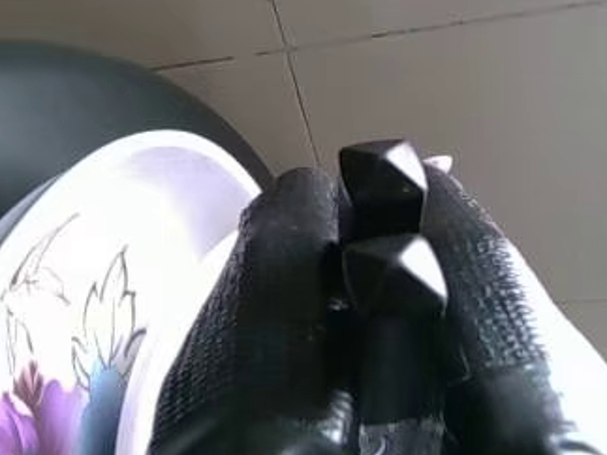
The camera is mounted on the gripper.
Q: Please tell me the depth of the spot at pixel x=536, y=111 as seen from the camera.
A: 386 mm
Q: What's the z-distance of the spot at pixel x=46, y=296 from the camera?
A: 167 mm
Q: I'd like the distance from the camera to the spot at pixel x=186, y=369.
A: 67 mm
Q: Tell me the distance between the camera and the spot at pixel x=155, y=162.
A: 207 mm
